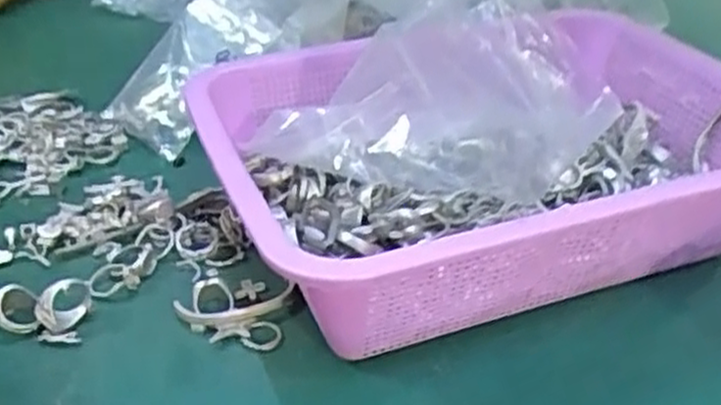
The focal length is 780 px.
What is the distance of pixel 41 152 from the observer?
0.525m

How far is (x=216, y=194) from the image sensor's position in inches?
18.68

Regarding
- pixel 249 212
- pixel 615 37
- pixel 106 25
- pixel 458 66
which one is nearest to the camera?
pixel 249 212

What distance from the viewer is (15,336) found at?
381mm

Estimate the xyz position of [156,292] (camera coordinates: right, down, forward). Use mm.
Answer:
(-110, 49, 416)

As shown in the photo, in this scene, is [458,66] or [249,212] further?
[458,66]

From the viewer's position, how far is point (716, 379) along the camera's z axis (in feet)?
1.210

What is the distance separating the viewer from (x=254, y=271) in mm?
433

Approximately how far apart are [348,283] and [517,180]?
166 millimetres

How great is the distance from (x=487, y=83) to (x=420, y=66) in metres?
0.039

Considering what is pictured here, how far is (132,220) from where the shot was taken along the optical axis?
0.456 m

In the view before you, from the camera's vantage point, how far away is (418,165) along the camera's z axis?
45.1 cm

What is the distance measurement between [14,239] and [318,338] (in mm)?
193

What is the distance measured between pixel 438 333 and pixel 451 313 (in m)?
0.017

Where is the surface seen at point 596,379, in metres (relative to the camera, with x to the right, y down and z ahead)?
(0.113, 0.085, 0.369)

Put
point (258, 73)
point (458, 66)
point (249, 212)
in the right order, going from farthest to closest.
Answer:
point (258, 73), point (458, 66), point (249, 212)

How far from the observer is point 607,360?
0.380m

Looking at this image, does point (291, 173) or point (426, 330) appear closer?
point (426, 330)

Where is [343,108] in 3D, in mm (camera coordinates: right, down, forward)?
(-9, -51, 426)

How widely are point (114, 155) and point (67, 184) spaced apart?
43mm

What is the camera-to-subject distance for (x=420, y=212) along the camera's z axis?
40.7cm

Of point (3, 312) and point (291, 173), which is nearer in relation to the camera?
point (3, 312)

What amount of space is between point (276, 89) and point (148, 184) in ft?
0.343
